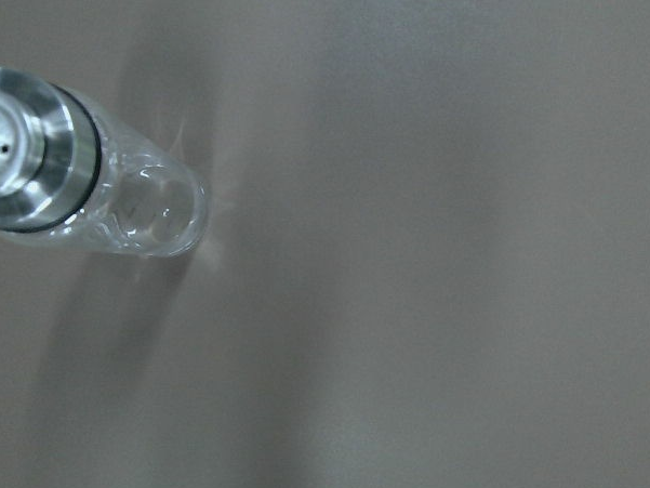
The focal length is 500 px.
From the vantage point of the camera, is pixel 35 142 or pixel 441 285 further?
pixel 441 285

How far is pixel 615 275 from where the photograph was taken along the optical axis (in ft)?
1.06

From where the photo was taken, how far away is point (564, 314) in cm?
32.3

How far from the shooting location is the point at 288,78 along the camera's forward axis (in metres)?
0.33

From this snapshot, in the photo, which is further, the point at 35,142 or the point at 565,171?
the point at 565,171

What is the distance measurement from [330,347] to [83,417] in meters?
0.16

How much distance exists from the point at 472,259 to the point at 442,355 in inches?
2.55

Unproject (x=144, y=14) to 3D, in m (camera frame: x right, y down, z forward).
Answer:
(-0.118, -0.150, 0.325)

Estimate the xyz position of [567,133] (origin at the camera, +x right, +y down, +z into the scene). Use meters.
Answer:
(0.158, -0.072, 0.325)

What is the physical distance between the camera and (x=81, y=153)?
163mm

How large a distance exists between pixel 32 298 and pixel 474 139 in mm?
302

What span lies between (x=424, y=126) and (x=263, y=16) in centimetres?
12.7

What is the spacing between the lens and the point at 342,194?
32.3 cm

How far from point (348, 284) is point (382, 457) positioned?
4.42 inches

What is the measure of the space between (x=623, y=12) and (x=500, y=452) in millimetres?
299

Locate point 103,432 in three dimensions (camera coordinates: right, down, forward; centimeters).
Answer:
(-14.1, 12.0, 31.9)

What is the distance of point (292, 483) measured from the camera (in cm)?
31.9

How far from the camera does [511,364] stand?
322 millimetres

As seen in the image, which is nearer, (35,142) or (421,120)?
(35,142)

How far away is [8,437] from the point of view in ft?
1.04

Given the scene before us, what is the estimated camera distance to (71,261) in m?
0.32
